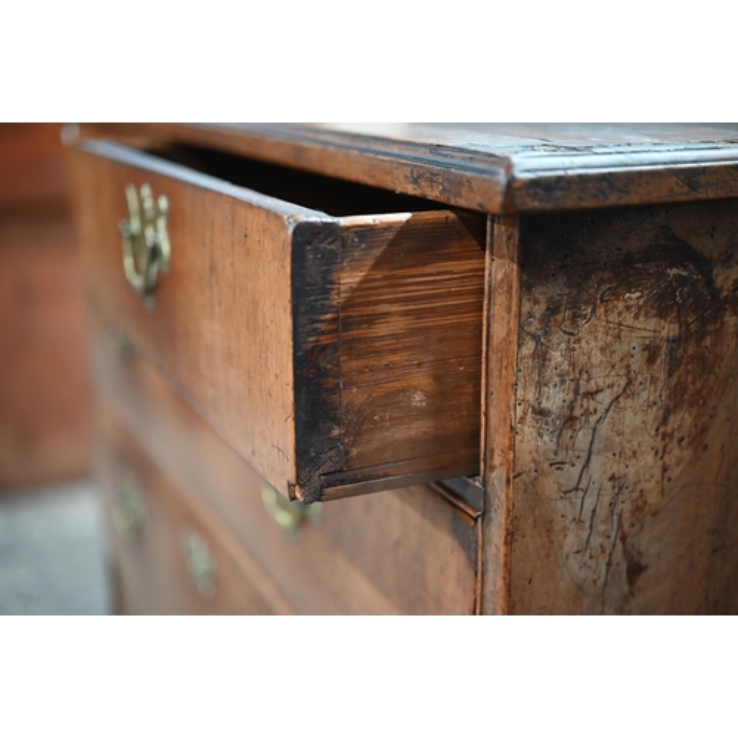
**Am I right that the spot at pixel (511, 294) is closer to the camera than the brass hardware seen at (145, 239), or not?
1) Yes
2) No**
1

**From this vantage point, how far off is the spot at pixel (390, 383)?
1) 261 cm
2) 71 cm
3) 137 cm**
2

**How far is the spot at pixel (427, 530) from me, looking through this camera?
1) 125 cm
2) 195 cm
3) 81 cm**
3

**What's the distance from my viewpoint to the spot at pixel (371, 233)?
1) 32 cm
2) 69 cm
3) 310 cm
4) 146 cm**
2

